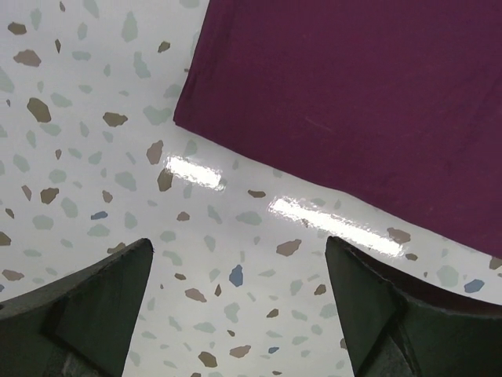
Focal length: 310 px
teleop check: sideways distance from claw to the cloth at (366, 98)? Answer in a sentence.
To line the gripper up with the cloth at (366, 98), it needs to move 8.7 centimeters to the right.
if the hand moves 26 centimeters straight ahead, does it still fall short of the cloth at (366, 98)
No.
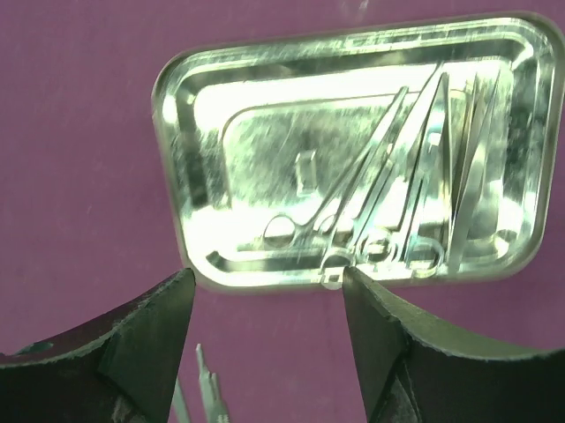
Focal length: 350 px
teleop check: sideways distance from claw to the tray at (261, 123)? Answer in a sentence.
To line the gripper up with the tray at (261, 123), it needs to move 0.8 centimeters to the left.
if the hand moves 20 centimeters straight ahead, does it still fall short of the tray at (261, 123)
No.
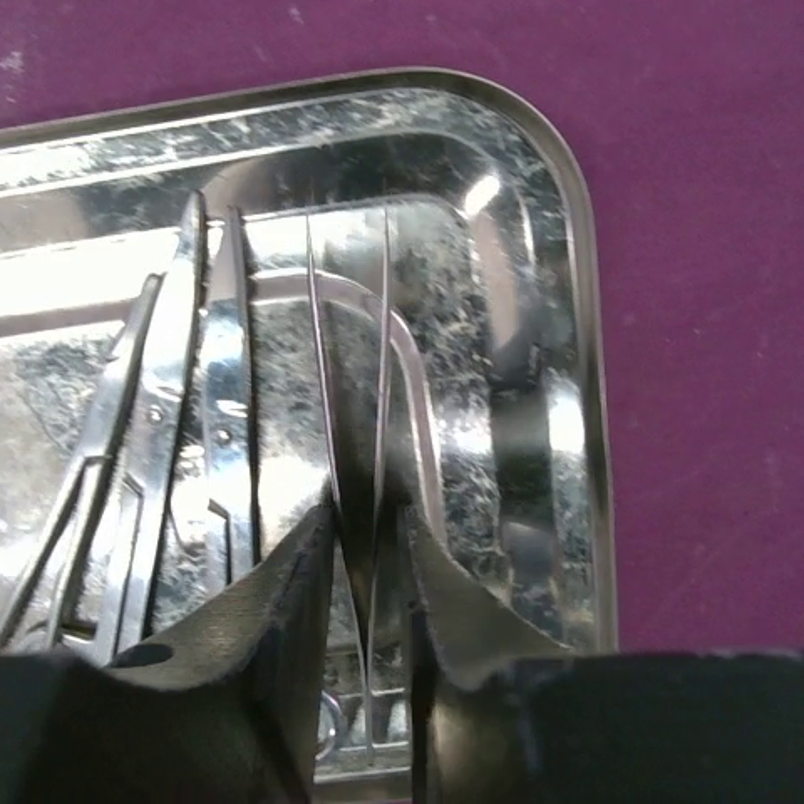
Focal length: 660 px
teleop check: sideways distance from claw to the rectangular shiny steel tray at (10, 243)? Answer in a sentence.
To line the gripper up with the rectangular shiny steel tray at (10, 243), it needs to move 7.6 centimeters to the left.
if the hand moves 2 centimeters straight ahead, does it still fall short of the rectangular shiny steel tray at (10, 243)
Yes.
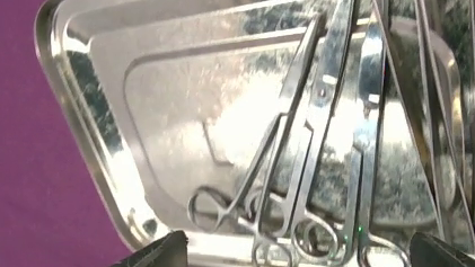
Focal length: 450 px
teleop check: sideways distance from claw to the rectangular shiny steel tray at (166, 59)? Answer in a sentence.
To line the gripper up with the rectangular shiny steel tray at (166, 59), it needs to move 6.5 centimeters to the left.
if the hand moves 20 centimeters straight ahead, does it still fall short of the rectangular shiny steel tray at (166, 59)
No.
